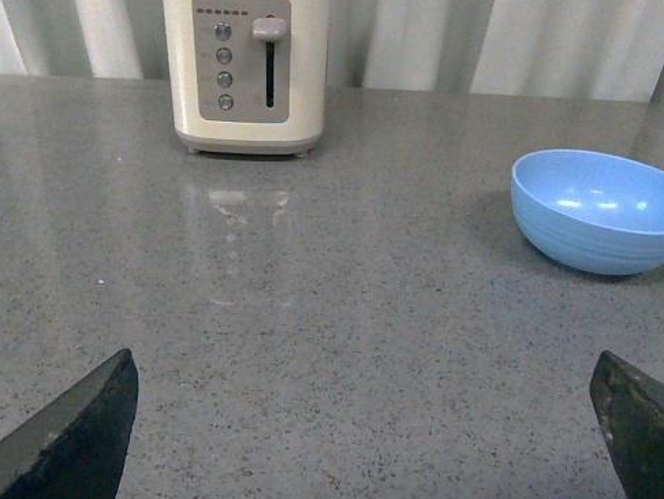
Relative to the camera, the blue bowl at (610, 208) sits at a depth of 449 millimeters.
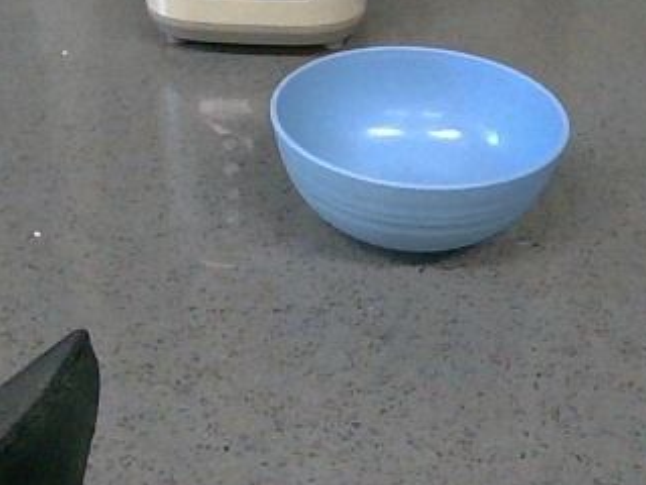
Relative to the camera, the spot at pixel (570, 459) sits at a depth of 271 millimeters.
